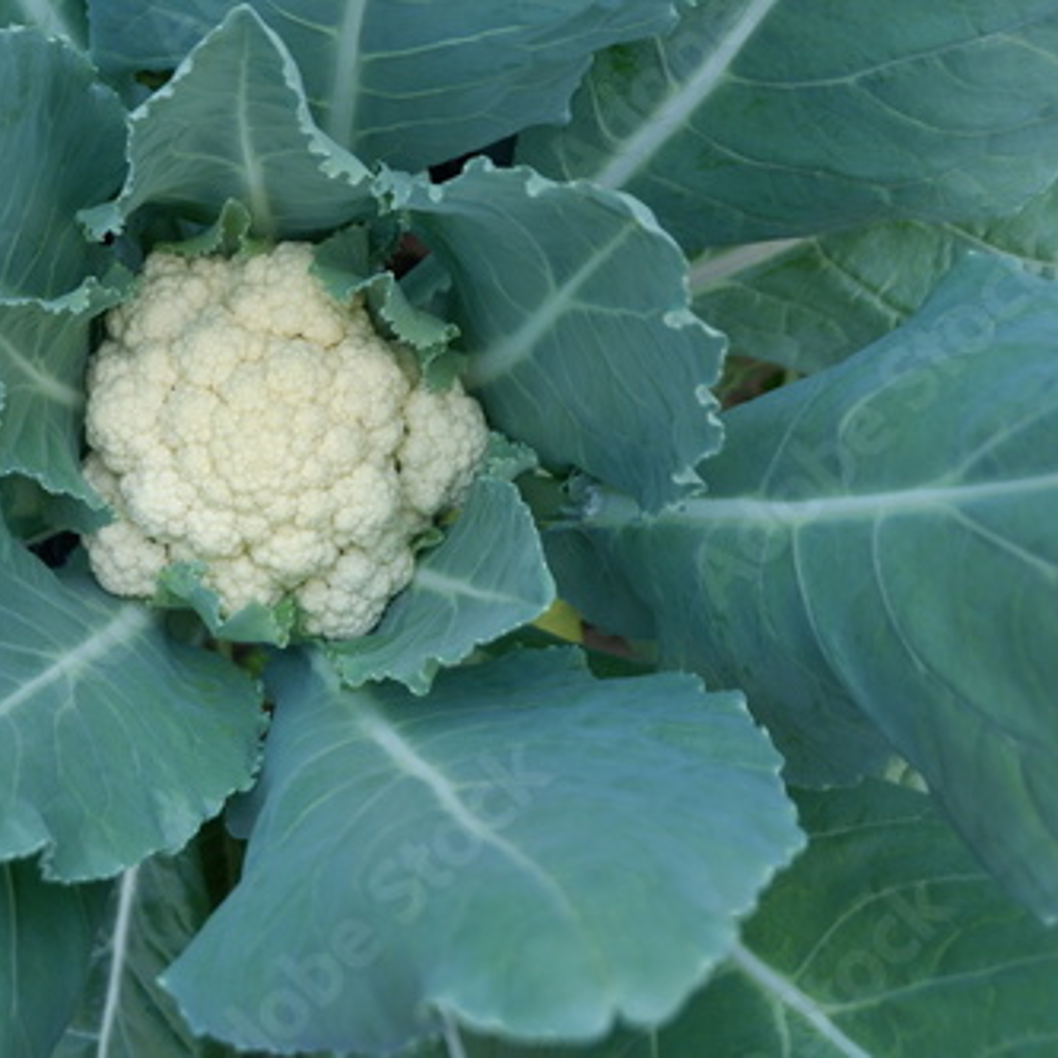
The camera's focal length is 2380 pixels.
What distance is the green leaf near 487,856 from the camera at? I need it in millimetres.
about 683 mm
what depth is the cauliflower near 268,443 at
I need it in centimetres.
about 85.6 cm
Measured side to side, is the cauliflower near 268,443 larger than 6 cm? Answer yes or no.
yes
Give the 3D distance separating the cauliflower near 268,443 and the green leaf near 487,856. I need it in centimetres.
about 22.3 cm
